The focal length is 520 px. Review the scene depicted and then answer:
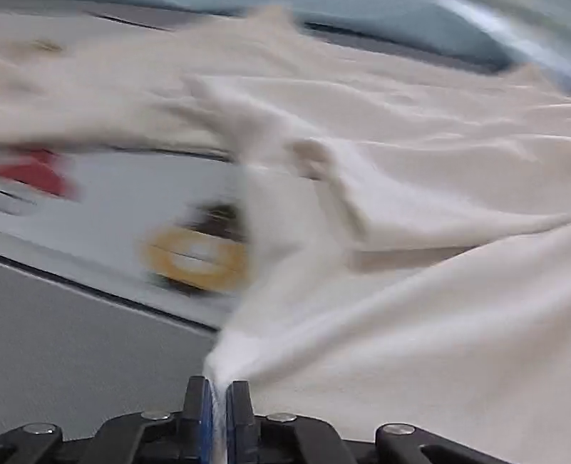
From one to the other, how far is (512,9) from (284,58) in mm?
335

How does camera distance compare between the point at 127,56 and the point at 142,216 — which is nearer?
the point at 142,216

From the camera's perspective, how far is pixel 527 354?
23.5cm

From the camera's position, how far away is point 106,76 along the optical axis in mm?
432

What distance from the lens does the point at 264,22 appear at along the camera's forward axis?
485 mm

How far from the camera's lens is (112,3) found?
538mm

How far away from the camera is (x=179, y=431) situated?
96 millimetres

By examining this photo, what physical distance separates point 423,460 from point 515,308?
19.0 centimetres

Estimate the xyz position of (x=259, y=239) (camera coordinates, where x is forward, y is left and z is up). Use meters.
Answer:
(0.269, 0.013, -0.004)

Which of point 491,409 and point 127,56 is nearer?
point 491,409

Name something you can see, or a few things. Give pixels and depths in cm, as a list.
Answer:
- white garment (473, 302): 24.4 cm
- sheet (110, 209): 32.9 cm

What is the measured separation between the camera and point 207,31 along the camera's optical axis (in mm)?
488

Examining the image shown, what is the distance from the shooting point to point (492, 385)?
0.223 meters

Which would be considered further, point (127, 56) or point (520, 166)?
point (127, 56)

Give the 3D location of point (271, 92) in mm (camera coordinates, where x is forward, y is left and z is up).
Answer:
(383, 8, 102)

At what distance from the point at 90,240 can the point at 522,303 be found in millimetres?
247

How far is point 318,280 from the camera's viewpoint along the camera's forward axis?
0.809ft

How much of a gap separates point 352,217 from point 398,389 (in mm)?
93
